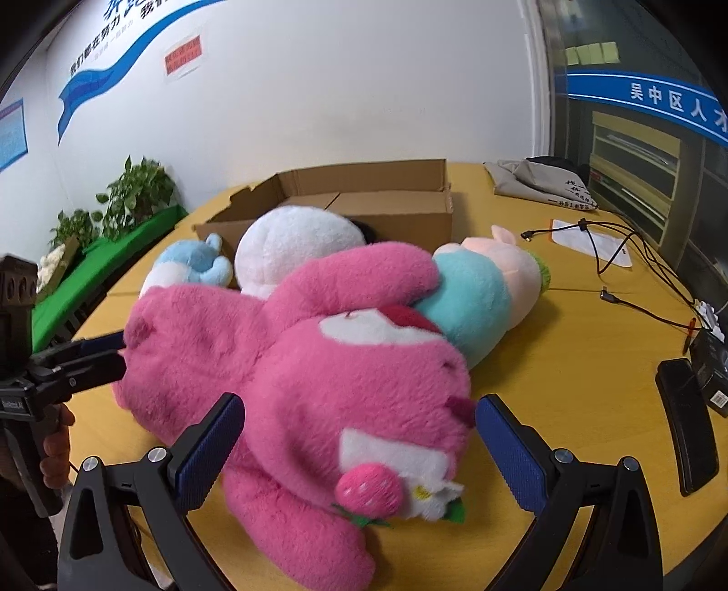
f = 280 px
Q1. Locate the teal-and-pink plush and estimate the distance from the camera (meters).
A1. column 482, row 291, 0.205 m

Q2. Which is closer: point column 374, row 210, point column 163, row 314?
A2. Point column 163, row 314.

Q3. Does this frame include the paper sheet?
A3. Yep.

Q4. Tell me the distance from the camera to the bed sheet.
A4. Bed sheet not found.

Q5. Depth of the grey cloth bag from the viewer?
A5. 0.571 m.

